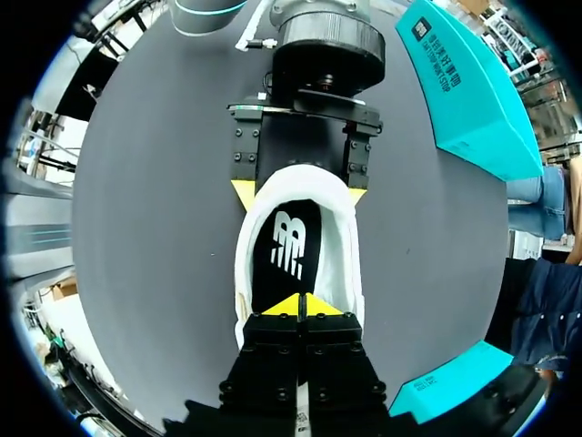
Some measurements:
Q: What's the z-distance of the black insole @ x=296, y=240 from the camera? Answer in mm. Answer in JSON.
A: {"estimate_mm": 165}
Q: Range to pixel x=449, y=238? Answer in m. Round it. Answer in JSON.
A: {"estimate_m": 0.23}
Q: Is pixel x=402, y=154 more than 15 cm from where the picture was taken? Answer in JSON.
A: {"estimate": true}
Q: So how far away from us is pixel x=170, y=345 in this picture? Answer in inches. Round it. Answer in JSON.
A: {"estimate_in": 7}
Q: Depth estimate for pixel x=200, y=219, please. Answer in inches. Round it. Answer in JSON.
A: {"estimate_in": 7}
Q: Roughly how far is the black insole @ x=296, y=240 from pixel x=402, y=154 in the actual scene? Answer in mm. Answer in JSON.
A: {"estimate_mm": 185}
